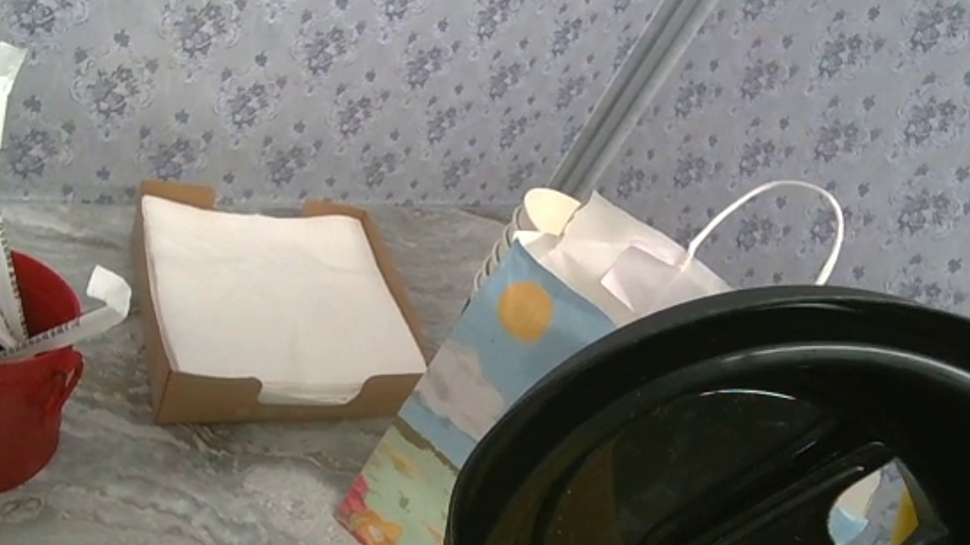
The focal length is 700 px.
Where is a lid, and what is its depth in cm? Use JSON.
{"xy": [738, 501], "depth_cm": 10.9}
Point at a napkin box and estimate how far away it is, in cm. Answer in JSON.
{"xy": [268, 293], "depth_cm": 56.7}
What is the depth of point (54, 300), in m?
0.400
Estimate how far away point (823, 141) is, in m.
0.742
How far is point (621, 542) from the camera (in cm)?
11.2
